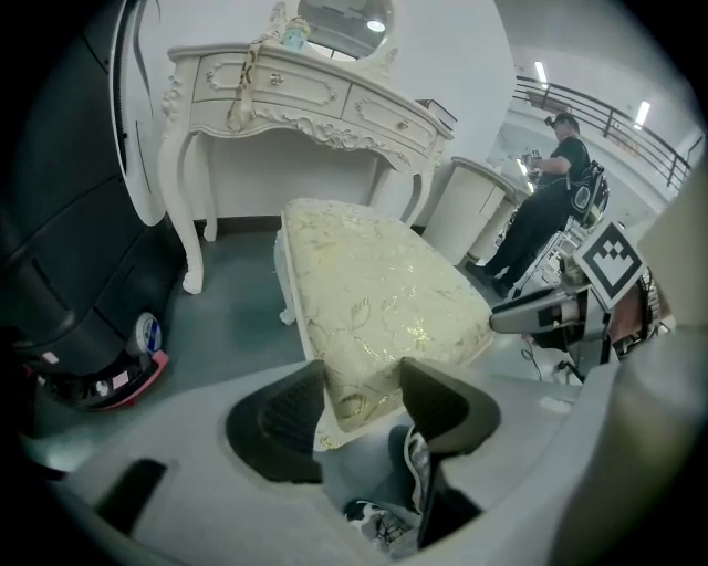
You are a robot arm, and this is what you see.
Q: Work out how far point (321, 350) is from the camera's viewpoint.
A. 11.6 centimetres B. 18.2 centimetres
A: A. 11.6 centimetres
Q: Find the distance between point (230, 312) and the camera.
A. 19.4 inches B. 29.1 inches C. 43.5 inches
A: A. 19.4 inches
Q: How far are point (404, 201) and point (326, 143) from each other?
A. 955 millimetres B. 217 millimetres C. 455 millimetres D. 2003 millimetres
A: A. 955 millimetres
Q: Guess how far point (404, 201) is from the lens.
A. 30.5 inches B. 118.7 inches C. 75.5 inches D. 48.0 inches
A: D. 48.0 inches
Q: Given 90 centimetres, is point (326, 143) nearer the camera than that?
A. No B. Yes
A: B. Yes
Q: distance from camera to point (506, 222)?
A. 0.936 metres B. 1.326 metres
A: B. 1.326 metres
